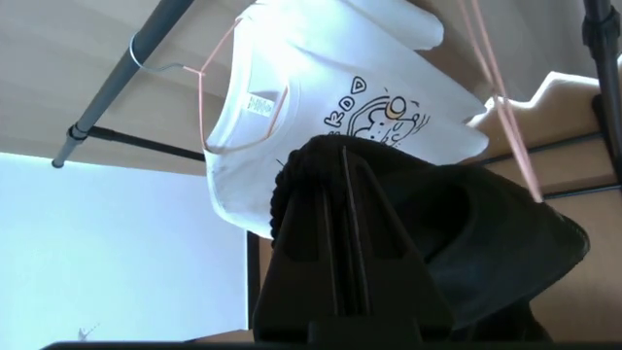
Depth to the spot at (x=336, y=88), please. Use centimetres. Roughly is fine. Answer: About 56 cm.
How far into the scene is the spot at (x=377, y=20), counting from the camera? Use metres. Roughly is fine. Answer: Approximately 0.54 m.
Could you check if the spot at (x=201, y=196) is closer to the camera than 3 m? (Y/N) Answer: Y.
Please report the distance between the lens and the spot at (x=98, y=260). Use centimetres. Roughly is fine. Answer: The spot at (x=98, y=260) sits about 135 cm away.
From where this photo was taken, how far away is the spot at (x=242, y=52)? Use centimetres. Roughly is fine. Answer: I'd estimate 45 cm.
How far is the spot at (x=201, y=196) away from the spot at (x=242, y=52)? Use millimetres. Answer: My estimate is 1410 mm.
